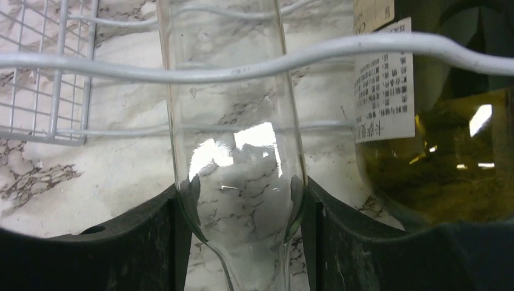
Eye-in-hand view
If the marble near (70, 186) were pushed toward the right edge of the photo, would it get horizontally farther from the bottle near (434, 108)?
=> no
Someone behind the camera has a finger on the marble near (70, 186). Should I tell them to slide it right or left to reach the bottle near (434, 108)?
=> right
